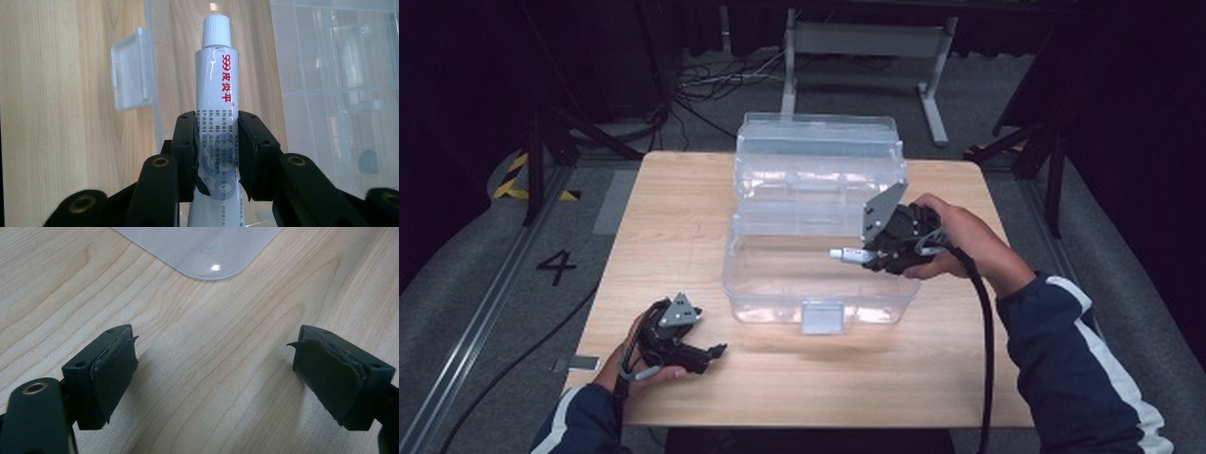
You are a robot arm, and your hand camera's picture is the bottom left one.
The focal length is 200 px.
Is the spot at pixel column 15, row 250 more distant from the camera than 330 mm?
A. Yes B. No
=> B
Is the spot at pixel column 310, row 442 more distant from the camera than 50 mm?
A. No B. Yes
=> B
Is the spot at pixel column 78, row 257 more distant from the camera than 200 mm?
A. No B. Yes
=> A
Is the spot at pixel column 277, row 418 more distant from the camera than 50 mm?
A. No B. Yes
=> B
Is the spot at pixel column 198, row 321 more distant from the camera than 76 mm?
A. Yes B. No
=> A
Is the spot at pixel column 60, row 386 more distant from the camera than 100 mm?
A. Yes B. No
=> B
